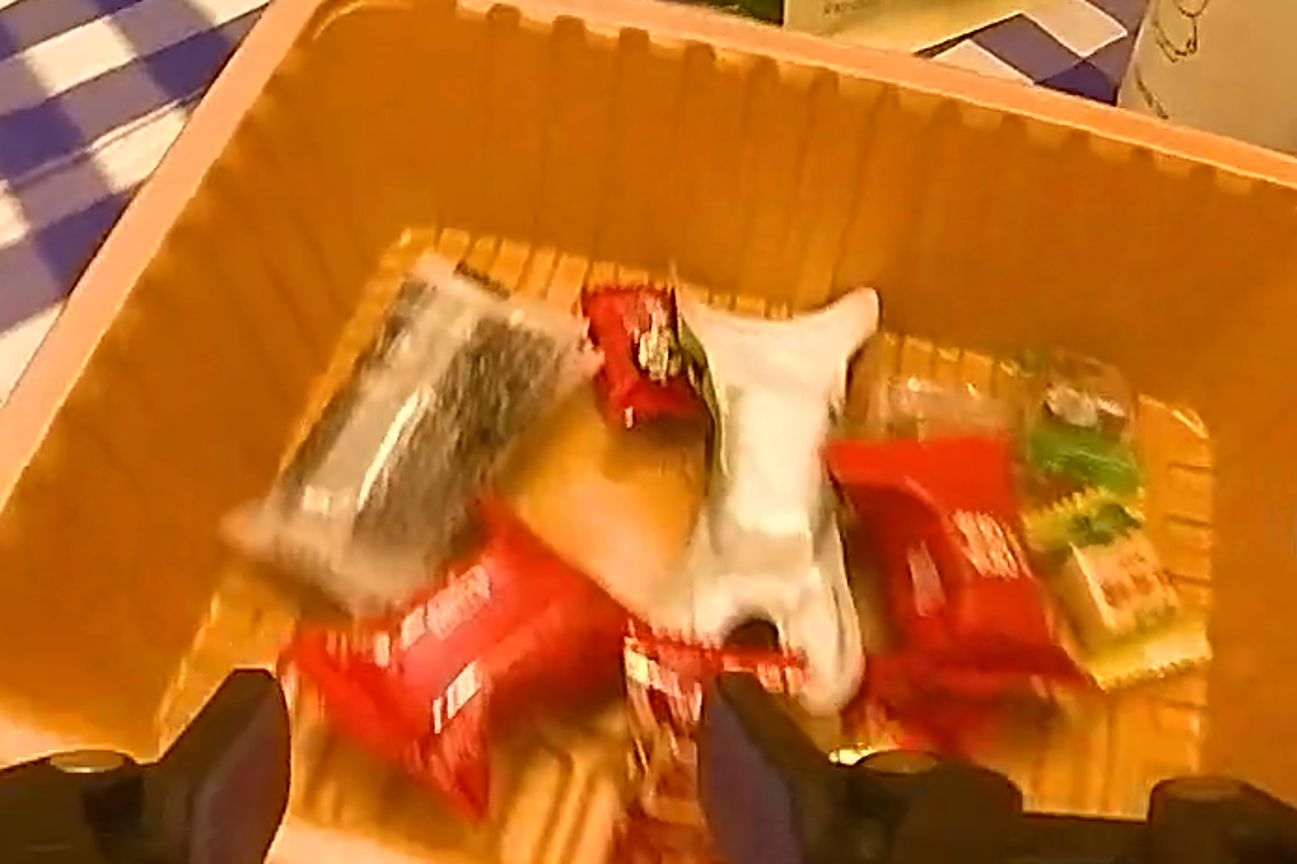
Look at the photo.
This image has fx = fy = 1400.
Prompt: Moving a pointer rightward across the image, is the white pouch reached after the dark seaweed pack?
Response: yes

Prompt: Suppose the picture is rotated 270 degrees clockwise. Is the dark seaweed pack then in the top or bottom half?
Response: bottom

